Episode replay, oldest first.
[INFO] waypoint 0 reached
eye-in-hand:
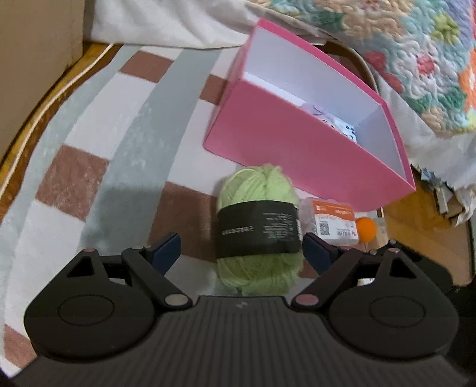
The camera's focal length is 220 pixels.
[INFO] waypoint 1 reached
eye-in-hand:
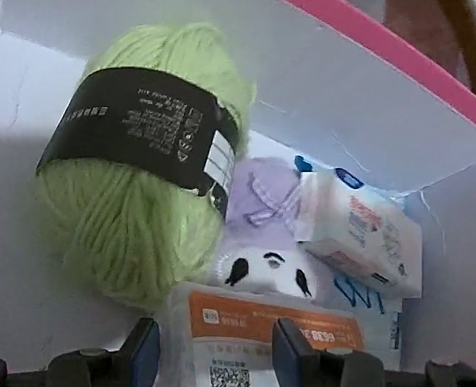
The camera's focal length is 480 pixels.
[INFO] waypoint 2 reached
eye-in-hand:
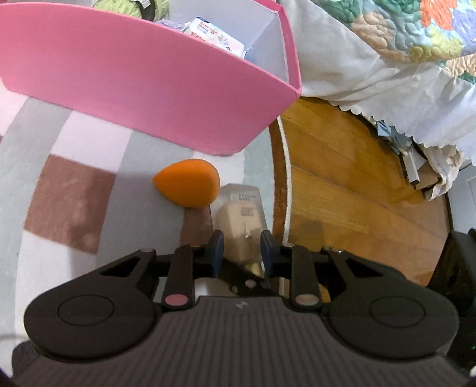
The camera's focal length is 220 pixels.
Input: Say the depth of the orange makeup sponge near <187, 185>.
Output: It's 0.166 m away.
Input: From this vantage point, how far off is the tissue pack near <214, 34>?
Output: Roughly 0.225 m from the viewpoint.
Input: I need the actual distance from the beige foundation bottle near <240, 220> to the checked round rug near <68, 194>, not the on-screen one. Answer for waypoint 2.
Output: I get 0.137 m.
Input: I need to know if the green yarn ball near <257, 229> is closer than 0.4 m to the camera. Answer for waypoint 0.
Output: yes
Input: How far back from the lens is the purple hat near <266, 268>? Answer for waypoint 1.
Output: Somewhere near 0.206 m.
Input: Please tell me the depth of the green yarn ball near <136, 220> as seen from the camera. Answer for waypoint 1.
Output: The green yarn ball near <136, 220> sits about 0.159 m away.
